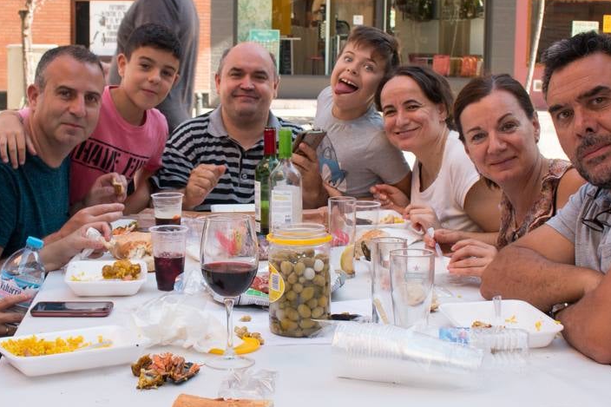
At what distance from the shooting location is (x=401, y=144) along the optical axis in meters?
4.27

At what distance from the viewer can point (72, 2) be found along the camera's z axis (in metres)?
17.3

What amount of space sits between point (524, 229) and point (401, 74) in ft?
4.18

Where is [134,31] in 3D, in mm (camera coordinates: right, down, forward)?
(-876, -882, 4578)

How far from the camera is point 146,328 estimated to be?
213 centimetres

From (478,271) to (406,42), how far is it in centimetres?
1633

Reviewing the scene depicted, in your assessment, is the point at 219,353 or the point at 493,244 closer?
the point at 219,353

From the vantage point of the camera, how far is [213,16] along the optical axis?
1758cm

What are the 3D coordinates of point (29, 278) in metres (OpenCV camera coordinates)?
(-0.85, 0.23, 2.74)

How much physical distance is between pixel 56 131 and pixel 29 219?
38 cm

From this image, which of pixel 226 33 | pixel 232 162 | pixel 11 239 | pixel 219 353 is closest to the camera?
pixel 219 353

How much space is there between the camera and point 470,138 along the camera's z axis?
3.36 metres

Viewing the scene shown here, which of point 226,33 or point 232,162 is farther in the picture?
point 226,33

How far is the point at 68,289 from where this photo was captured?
9.15 ft

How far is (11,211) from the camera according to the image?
3.37 m

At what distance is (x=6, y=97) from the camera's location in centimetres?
1731

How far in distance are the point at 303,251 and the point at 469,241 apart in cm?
93

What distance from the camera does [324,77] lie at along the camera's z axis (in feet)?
59.9

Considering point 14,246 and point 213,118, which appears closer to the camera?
point 14,246

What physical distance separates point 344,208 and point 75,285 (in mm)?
985

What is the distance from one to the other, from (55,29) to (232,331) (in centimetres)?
1629

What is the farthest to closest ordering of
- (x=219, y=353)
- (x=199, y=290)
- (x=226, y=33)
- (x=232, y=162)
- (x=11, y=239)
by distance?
(x=226, y=33) → (x=232, y=162) → (x=11, y=239) → (x=199, y=290) → (x=219, y=353)

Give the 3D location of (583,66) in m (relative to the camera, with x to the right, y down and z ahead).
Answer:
(0.76, -0.37, 2.46)
